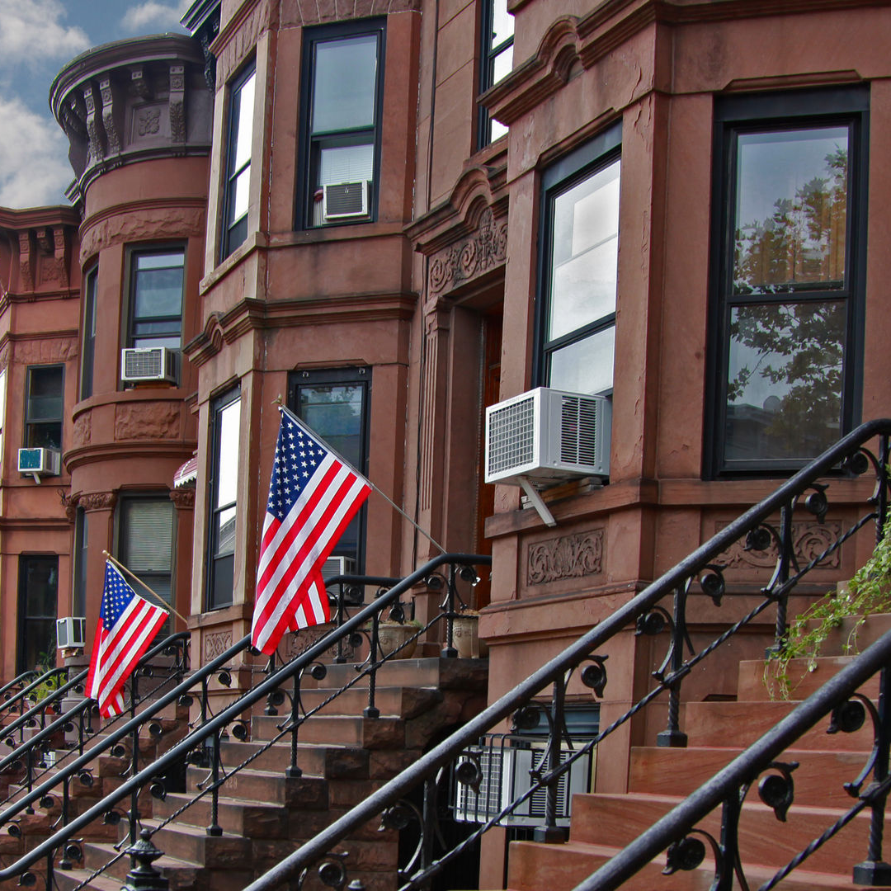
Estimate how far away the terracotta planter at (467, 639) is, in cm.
1052.3
